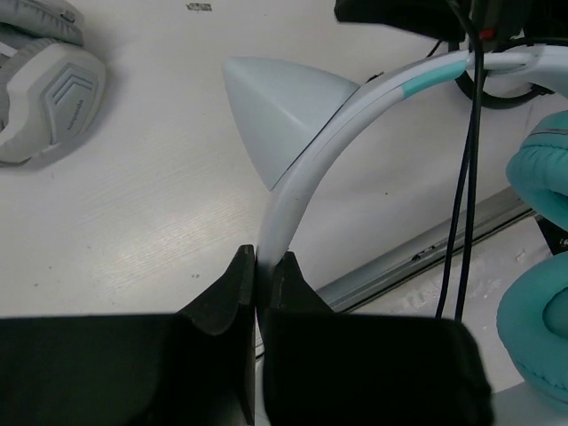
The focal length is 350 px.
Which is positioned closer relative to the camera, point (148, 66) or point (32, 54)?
point (32, 54)

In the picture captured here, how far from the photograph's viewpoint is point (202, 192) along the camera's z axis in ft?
1.401

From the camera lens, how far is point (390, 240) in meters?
0.437

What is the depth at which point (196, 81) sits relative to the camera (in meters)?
0.432

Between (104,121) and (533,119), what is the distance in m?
0.549

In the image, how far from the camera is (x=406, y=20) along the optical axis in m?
0.207

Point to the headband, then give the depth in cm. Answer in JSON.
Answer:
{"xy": [355, 98], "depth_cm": 11.1}

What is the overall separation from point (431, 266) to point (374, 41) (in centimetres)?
29.7

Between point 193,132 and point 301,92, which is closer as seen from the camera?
point 301,92

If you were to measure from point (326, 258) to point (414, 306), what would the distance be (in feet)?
0.406

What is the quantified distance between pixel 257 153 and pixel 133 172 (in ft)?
1.128

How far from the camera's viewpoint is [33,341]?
3.6 centimetres

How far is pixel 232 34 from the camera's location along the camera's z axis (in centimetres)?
43.7

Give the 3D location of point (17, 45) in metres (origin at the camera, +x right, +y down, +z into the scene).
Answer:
(-0.296, -0.189, 0.383)

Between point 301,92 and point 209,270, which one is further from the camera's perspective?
point 209,270

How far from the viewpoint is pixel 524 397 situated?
0.164 m

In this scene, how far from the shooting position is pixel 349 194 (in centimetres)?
43.6

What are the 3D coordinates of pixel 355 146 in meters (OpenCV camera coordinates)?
(0.090, -0.087, 0.439)

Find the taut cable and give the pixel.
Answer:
(470, 224)
